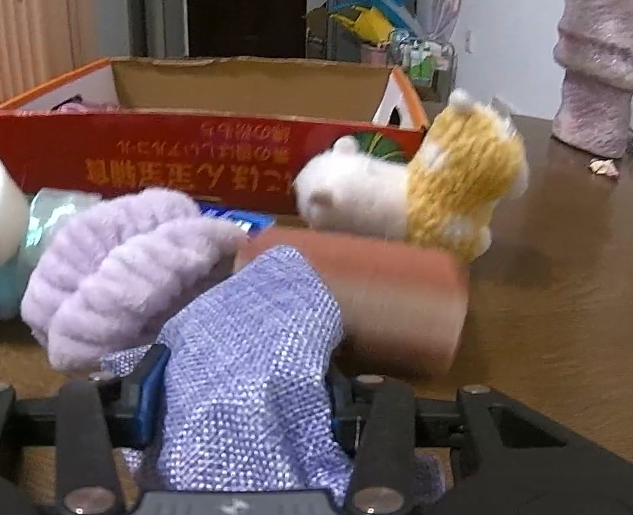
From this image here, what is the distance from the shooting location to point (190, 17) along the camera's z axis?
14.351 ft

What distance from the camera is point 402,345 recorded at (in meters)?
0.195

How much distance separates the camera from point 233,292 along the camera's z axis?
0.144m

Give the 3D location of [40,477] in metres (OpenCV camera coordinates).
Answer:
(-0.098, 0.083, 0.147)

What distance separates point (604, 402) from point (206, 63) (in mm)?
485

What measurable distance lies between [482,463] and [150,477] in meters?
0.066

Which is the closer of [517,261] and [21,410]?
[21,410]

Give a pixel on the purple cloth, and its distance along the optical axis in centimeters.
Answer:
(255, 359), 10.8 centimeters

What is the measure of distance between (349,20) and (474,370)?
276.4cm

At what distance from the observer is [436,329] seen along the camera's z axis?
0.193 metres

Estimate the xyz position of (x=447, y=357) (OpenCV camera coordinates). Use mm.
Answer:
(55, 41, 196)

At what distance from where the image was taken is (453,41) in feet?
6.471

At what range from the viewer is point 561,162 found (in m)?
0.500

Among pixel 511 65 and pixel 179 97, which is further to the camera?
pixel 511 65

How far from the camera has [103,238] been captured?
0.181 m

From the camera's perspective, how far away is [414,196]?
25.6 centimetres

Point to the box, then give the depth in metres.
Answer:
[235,161], 0.320 metres
